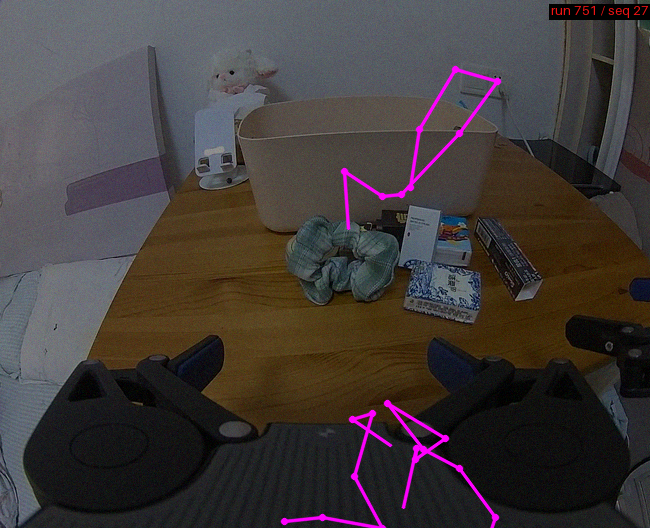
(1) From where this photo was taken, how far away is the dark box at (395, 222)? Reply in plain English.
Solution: Looking through the camera, the dark box at (395, 222) is about 311 millimetres away.
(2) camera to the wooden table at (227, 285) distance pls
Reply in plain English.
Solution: Along the camera's viewing axis, the wooden table at (227, 285) is 302 millimetres out.
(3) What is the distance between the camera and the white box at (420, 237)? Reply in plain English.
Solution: The depth of the white box at (420, 237) is 283 millimetres.
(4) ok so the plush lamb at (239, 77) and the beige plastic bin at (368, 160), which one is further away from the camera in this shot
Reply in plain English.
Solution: Of the plush lamb at (239, 77) and the beige plastic bin at (368, 160), the more remote from the camera is the plush lamb.
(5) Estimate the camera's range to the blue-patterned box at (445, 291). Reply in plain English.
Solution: The estimated depth of the blue-patterned box at (445, 291) from the camera is 243 millimetres.
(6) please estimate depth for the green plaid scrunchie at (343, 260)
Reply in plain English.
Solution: In camera coordinates, the green plaid scrunchie at (343, 260) has a depth of 268 millimetres.
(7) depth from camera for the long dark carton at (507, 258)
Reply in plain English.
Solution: As far as I can tell, the long dark carton at (507, 258) is 269 millimetres from the camera.
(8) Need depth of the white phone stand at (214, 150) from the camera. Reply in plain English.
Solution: The estimated depth of the white phone stand at (214, 150) from the camera is 440 millimetres.
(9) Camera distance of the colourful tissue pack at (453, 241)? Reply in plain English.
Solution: Looking through the camera, the colourful tissue pack at (453, 241) is about 294 millimetres away.
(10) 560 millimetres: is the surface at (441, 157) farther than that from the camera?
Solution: No.
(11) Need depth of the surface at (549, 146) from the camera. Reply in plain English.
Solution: Seen from the camera, the surface at (549, 146) lies at a depth of 725 millimetres.
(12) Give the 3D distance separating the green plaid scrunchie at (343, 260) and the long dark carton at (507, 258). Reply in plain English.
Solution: Measured point to point, the green plaid scrunchie at (343, 260) and the long dark carton at (507, 258) are 165 millimetres apart.
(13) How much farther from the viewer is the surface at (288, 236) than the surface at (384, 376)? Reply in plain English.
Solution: Subtracting the depth of the surface at (384, 376) from that of the surface at (288, 236) gives 143 millimetres.
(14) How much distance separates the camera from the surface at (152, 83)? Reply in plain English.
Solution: From where the picture was taken, the surface at (152, 83) is about 578 millimetres away.
